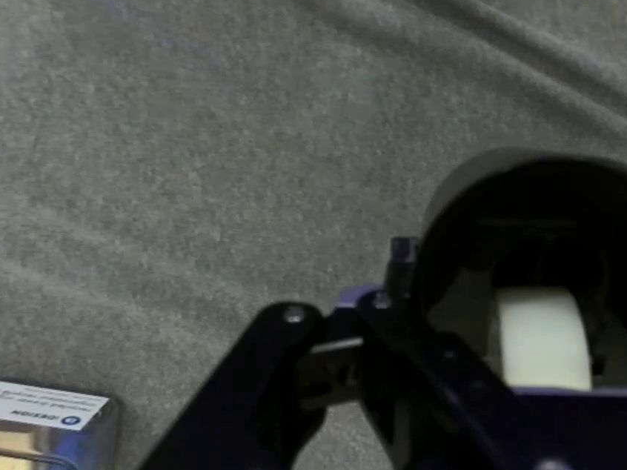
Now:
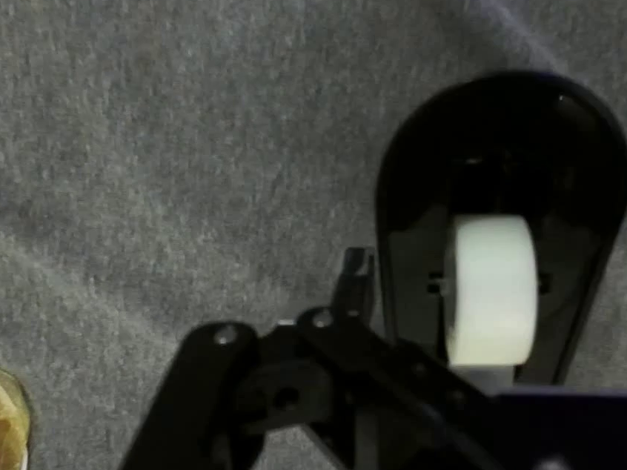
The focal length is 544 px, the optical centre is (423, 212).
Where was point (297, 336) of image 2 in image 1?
on the gripper
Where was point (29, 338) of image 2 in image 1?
out of view
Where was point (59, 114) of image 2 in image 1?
out of view
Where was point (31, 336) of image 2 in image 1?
out of view
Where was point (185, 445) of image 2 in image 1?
on the gripper
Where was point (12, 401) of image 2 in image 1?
out of view
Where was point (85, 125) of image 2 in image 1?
out of view
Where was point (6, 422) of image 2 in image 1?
out of view
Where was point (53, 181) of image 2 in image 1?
out of view
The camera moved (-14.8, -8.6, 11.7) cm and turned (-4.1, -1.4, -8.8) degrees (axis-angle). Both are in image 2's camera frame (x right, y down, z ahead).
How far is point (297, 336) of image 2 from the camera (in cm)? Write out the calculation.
Match in image 1: it moves with the camera, so can't triangulate
Estimated depth ≈ 11.1 cm
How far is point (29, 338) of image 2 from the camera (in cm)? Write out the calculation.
Match in image 1: out of view, so can't triangulate
Estimated depth ≈ 21.2 cm
